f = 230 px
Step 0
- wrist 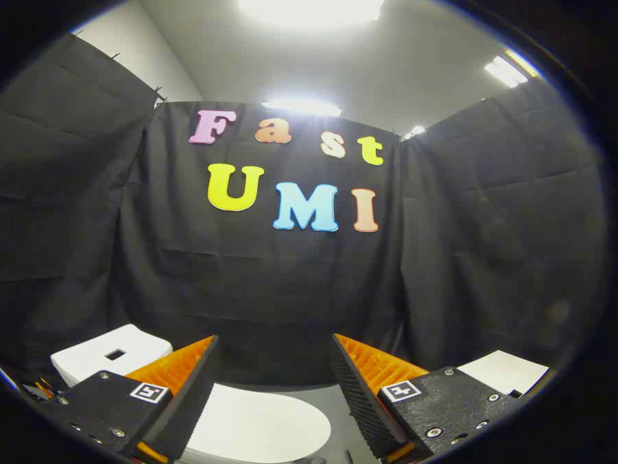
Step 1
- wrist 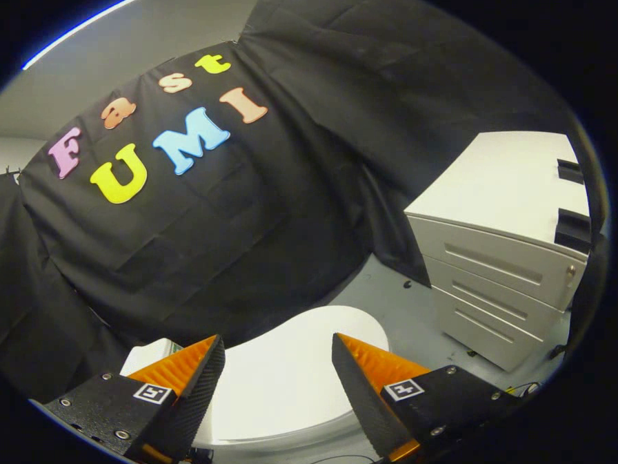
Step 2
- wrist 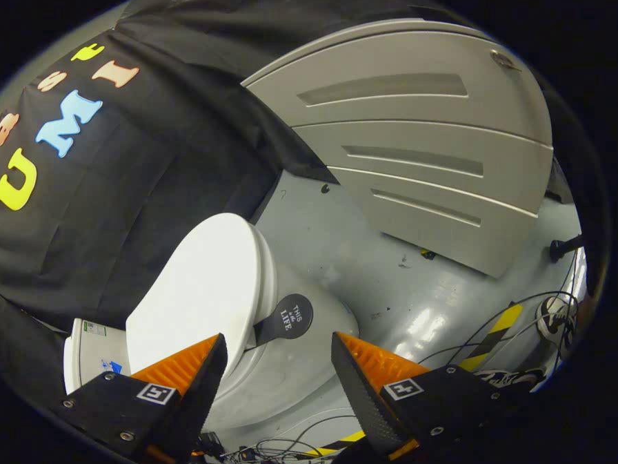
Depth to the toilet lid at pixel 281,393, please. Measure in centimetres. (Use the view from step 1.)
35.2 cm

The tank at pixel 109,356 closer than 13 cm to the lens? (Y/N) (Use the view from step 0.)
N

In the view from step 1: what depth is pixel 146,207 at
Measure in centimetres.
88.8 cm

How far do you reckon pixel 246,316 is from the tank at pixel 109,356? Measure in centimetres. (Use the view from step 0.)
77.4 cm

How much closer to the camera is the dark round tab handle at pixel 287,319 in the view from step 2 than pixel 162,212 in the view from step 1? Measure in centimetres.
73.9 cm

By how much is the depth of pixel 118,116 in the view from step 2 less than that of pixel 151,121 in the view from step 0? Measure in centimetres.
43.2 cm

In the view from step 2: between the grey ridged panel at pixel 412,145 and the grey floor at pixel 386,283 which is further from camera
The grey floor

